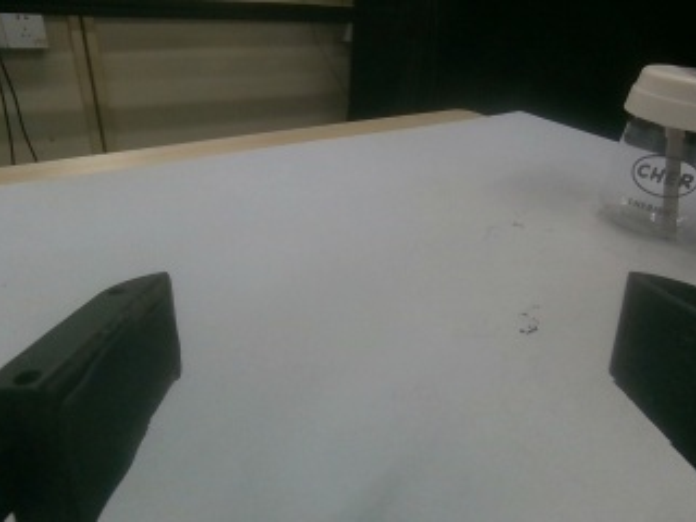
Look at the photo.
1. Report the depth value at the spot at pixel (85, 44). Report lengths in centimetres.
The spot at pixel (85, 44) sits about 127.8 centimetres away.
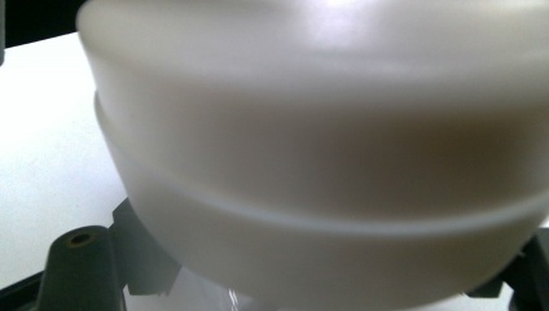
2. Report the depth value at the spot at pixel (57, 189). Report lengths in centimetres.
The spot at pixel (57, 189) sits about 16.6 centimetres away.
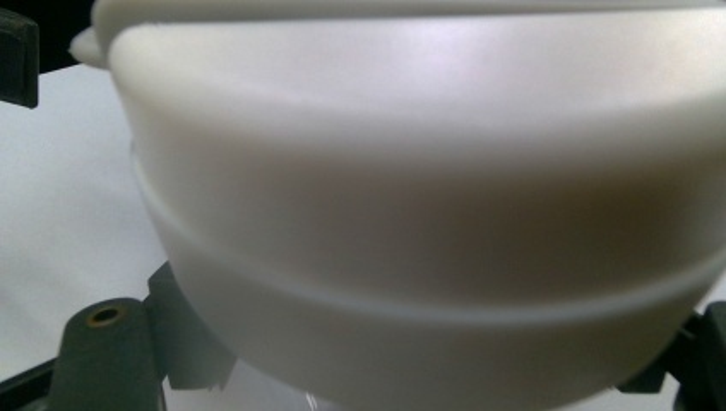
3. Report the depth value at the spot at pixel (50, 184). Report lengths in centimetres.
The spot at pixel (50, 184) sits about 21.6 centimetres away.
